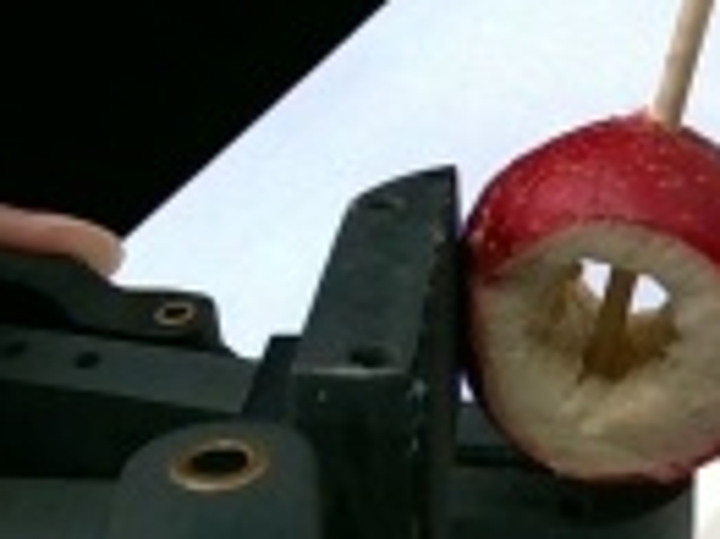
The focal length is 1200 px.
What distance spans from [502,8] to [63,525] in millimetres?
361

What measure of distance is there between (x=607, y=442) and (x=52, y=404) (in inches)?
3.03

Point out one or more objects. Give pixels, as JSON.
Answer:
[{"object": "cored red fruit", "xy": [629, 294]}]

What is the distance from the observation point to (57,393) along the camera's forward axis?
5.51 inches

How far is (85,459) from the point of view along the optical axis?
142mm

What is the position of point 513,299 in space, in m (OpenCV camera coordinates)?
(0.011, 0.002, 0.084)

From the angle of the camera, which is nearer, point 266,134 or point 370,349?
point 370,349

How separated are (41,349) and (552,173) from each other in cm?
8.1

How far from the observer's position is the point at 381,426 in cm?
7.0

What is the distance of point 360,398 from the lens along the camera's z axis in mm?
70

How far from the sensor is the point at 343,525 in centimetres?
7.1

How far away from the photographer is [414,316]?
0.246 feet

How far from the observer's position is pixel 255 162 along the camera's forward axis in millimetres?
497

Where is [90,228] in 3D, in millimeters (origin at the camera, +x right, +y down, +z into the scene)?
(-35, -6, 166)

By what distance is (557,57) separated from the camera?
15.26 inches

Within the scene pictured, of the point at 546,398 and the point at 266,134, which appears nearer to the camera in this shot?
the point at 546,398
